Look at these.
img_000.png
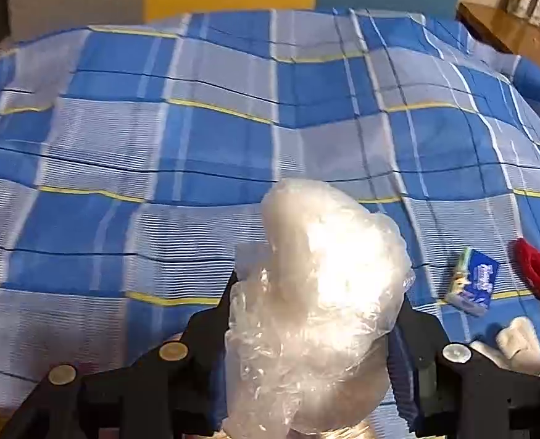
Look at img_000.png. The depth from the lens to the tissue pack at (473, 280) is 38.9 cm.
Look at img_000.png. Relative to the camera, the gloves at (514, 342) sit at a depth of 33.2 cm.
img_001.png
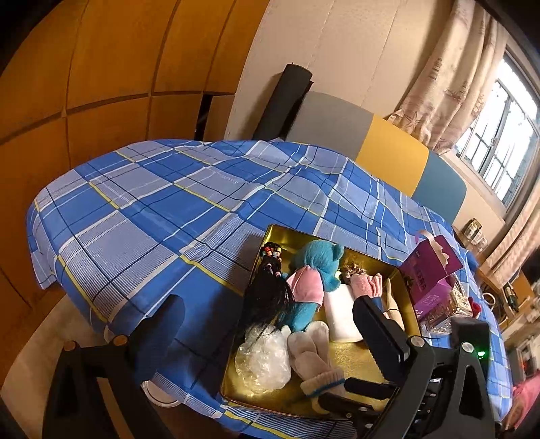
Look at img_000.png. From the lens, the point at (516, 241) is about 43.7 cm away.
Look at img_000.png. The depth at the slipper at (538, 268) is 40.0 cm.
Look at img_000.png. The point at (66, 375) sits 7.1 cm from the camera.
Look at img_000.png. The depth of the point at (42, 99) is 53.0 cm.
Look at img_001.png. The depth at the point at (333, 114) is 91.8 cm.
